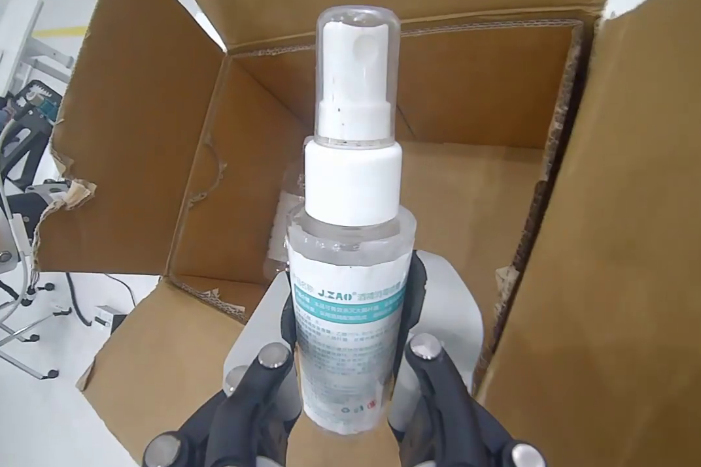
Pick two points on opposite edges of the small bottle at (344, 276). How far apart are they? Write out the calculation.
Actual span ≈ 13.5 cm
Endpoints: (323, 427), (383, 9)
Span in pixels = √((383 - 323)² + (427 - 9)²) = 422 px
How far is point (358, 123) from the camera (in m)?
0.077
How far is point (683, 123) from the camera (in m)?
0.109
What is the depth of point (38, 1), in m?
1.161
